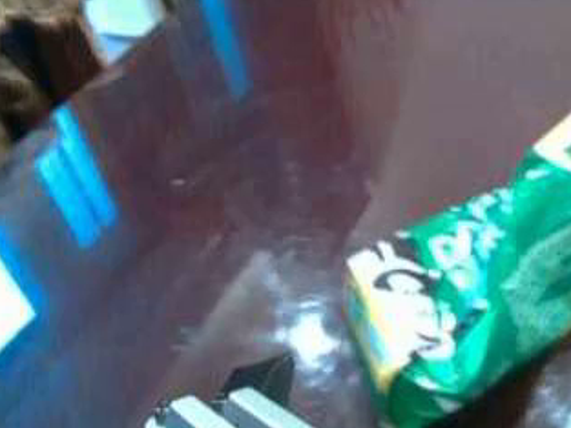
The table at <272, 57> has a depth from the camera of 50.0 cm.
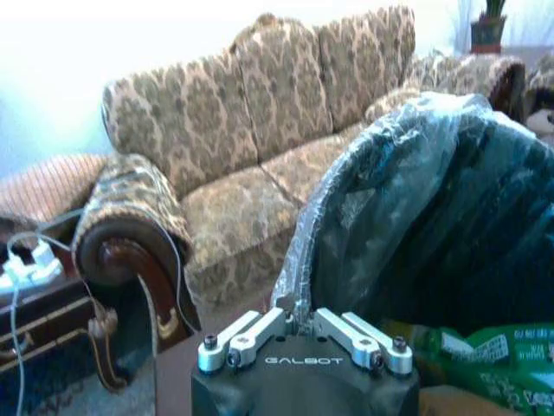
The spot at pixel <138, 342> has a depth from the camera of 146.1 cm.
